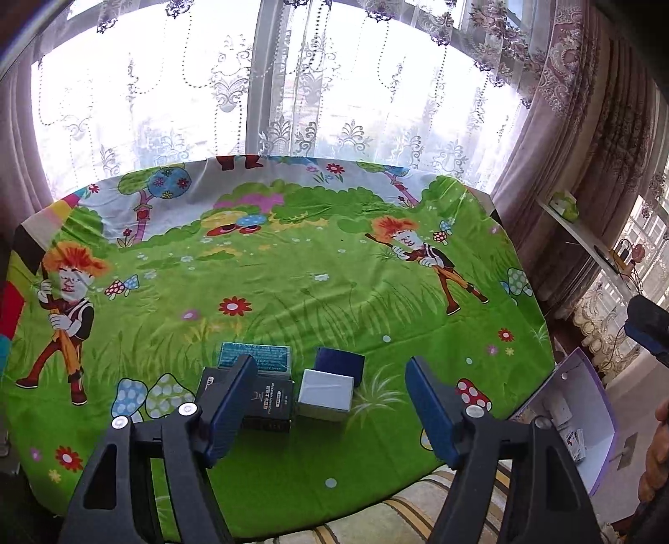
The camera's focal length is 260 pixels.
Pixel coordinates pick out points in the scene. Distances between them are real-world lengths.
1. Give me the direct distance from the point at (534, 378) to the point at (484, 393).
around 11.8 centimetres
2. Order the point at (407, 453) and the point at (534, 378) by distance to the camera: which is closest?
the point at (407, 453)
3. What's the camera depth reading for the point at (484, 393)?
around 26.4 centimetres
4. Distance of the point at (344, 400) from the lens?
around 20.5 centimetres
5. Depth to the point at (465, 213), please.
around 47.9 centimetres
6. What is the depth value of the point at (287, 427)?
around 19.5 centimetres
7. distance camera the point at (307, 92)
around 49.7 centimetres
